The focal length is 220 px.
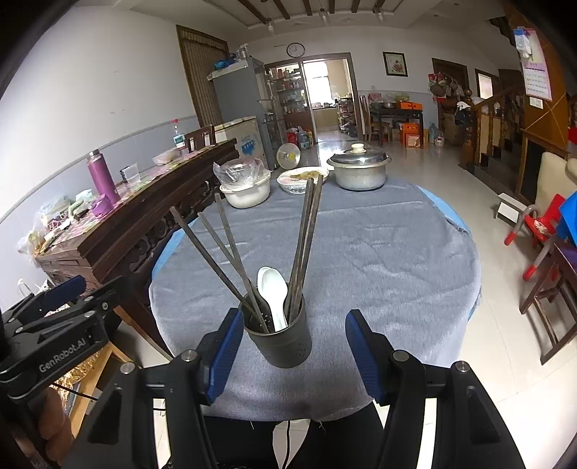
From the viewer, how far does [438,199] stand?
56.3 cm

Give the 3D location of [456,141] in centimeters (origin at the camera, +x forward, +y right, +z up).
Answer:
(313.7, 334.0, 228.3)

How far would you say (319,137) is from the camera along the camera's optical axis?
4500 mm

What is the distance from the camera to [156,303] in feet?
1.404

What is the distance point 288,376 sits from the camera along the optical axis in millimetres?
273

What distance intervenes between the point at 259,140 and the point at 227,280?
8.917 ft

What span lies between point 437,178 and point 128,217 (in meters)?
2.842

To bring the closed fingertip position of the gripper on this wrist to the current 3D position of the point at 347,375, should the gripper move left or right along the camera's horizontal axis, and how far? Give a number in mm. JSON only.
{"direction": "right", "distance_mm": 72}

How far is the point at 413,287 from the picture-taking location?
346mm

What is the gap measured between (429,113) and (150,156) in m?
5.028

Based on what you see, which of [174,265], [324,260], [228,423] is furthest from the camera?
[174,265]

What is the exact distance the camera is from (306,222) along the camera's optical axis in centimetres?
24.6

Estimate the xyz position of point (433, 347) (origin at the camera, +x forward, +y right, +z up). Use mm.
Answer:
(252, 204, -134)

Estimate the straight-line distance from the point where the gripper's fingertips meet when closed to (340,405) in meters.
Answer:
0.197

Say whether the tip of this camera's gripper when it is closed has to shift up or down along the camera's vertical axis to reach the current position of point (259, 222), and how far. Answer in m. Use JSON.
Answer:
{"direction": "up", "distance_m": 0.129}

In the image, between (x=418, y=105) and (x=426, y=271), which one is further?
(x=418, y=105)

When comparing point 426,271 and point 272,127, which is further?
point 272,127

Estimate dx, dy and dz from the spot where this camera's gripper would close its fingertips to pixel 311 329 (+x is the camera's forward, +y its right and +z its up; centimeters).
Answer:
(19.9, 2.8, -8.0)

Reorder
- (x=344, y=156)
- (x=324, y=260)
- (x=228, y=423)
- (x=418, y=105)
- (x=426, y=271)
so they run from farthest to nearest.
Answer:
(x=418, y=105), (x=344, y=156), (x=324, y=260), (x=426, y=271), (x=228, y=423)

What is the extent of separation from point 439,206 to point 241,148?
197.9 cm

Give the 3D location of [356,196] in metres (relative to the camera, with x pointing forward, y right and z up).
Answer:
(0.659, 0.201, 0.183)

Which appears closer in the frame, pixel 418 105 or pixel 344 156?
pixel 344 156

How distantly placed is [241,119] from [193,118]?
2.210 ft

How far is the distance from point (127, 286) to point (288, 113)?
15.901 feet

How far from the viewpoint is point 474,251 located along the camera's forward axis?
1.202ft

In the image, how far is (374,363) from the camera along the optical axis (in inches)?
3.07

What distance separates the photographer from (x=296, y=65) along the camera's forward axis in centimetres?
335.8
